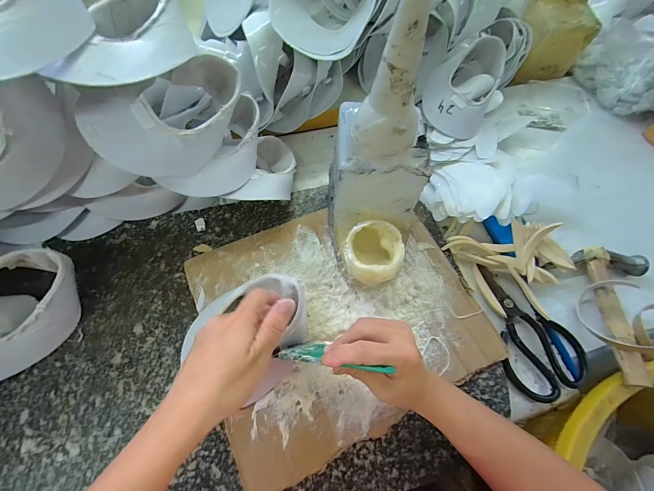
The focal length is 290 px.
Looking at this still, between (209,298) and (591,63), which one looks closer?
(209,298)

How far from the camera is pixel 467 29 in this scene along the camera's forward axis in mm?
474

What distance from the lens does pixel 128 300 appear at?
0.353 m

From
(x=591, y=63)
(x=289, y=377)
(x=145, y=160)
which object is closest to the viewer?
(x=145, y=160)

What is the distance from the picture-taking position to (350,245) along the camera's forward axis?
0.340 m

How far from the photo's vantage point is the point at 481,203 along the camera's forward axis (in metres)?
0.409

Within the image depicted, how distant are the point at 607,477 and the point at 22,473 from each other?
2.395ft

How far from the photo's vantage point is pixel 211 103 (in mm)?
371

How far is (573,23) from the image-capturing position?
0.527 meters

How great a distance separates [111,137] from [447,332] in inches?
16.42

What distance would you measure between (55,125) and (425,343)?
448mm

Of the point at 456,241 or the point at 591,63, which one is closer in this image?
the point at 456,241

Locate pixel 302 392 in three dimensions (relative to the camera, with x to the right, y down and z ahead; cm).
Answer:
(-2.7, 16.0, 31.3)

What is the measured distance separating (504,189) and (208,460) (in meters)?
0.506

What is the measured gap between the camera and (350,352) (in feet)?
0.785

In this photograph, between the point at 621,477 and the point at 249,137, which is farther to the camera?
the point at 621,477

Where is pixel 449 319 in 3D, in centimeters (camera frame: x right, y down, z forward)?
(15.4, 9.2, 36.1)

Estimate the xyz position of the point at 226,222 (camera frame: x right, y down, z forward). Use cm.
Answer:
(-14.2, -3.3, 40.5)

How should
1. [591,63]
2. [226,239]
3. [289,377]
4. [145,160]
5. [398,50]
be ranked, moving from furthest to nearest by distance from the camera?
1. [591,63]
2. [226,239]
3. [289,377]
4. [145,160]
5. [398,50]

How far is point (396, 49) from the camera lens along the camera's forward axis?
0.785 feet

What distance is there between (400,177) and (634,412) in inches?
25.53

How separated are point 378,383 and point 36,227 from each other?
1.487 feet

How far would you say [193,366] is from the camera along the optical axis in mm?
211
